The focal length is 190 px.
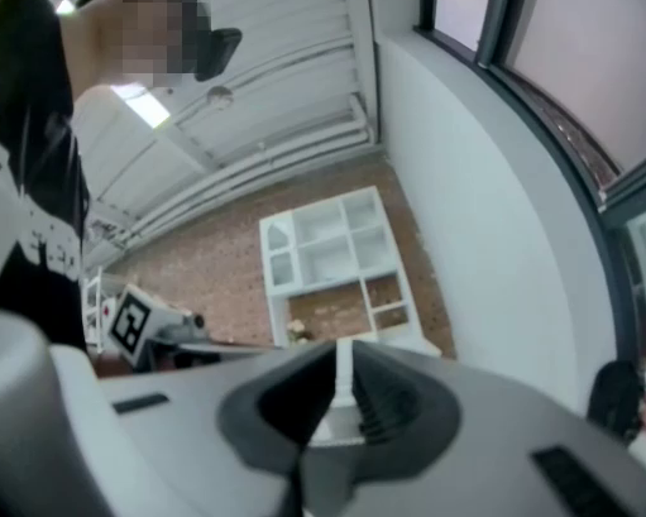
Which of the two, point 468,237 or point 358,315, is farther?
point 358,315

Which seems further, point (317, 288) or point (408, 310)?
point (317, 288)

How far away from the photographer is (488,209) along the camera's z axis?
0.584 m

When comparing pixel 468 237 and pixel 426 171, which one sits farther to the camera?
pixel 426 171

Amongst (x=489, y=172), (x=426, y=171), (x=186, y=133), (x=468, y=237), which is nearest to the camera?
(x=489, y=172)

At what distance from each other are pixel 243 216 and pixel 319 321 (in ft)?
4.729

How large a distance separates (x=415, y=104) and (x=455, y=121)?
43.6 centimetres

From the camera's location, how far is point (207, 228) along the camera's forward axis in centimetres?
221.3

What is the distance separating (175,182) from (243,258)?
146.6cm

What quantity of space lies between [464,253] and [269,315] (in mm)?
1652

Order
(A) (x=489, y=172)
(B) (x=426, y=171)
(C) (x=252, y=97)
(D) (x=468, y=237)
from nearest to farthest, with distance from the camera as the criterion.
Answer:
(A) (x=489, y=172) < (D) (x=468, y=237) < (B) (x=426, y=171) < (C) (x=252, y=97)

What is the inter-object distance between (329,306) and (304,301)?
0.237 meters

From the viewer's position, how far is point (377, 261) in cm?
149.4

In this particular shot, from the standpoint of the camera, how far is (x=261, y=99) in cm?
141.0

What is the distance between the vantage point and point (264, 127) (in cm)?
171.1

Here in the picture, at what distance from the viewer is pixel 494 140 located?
0.424 meters

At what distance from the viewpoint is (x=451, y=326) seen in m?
1.282

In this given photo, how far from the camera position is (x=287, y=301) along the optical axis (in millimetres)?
1723

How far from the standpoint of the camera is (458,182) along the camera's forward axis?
0.747 meters

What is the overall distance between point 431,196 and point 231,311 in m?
2.083

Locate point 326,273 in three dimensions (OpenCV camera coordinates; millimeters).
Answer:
(32, 130, 1607)

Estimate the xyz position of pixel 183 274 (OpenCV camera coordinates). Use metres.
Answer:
(-1.788, 0.226, 2.169)

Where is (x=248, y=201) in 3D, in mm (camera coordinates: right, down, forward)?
(-893, -666, 2126)
